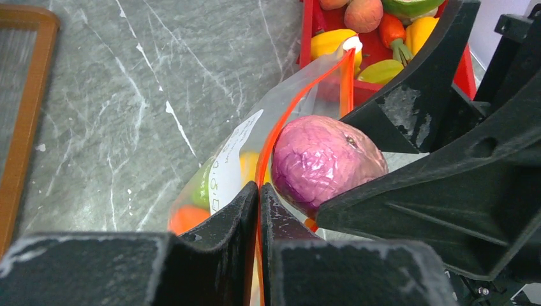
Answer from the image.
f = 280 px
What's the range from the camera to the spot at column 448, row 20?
15.7 centimeters.
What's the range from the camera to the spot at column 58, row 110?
39.4 centimeters.
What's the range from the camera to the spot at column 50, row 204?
35.6 centimeters.
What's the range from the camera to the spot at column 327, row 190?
14.3 centimeters.
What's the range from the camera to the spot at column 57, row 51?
42.1 centimeters.
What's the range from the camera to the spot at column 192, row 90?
44.0 centimeters.
